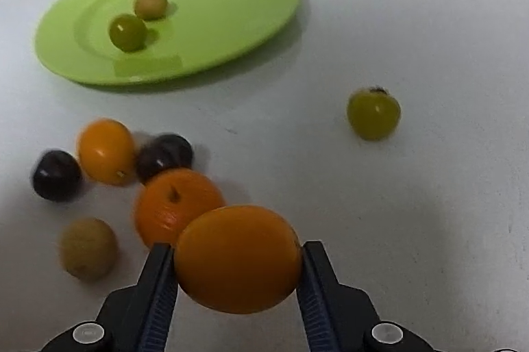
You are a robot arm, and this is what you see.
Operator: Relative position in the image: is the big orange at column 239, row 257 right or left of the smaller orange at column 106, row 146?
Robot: right
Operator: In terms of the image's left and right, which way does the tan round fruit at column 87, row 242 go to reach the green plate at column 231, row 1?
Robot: right
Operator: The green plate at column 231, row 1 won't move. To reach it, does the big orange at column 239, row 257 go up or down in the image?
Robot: up
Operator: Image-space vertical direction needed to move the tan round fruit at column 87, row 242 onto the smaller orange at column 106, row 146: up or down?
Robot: up
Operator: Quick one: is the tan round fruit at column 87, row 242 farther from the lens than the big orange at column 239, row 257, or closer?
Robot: farther
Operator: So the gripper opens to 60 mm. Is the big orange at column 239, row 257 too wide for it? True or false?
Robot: false
